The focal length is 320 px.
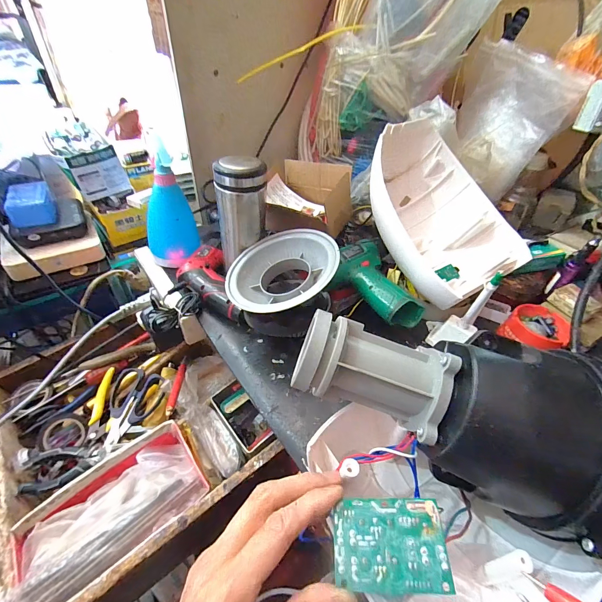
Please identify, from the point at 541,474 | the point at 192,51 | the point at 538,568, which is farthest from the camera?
the point at 192,51

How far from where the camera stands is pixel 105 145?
1.811 ft

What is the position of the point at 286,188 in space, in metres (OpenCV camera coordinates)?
(-0.025, -0.201, 0.577)

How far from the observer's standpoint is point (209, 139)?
0.561 meters

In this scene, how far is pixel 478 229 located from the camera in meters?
0.502

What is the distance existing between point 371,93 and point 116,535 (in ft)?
2.442

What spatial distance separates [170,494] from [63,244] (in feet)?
1.501

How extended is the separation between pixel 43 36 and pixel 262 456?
2651 mm

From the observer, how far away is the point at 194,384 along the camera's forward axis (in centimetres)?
51.5

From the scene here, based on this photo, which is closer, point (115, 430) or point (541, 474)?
point (541, 474)

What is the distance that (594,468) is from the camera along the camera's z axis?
205 mm

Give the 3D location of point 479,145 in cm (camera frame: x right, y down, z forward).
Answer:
(28.5, -24.8, 51.4)

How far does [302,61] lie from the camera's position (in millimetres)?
626

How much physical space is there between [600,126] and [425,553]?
57.1 centimetres

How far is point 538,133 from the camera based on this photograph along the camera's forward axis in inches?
19.77

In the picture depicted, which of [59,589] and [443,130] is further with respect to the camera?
[443,130]

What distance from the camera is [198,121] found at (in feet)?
1.745

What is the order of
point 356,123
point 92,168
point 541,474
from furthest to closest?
point 356,123
point 92,168
point 541,474

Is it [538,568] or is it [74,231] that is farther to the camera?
[74,231]

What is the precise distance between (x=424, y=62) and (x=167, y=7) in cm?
38.3

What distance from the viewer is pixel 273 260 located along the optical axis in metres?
0.468

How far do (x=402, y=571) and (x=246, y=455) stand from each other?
0.923 feet

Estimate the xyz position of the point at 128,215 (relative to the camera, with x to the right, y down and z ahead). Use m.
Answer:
(-0.316, -0.156, 0.593)
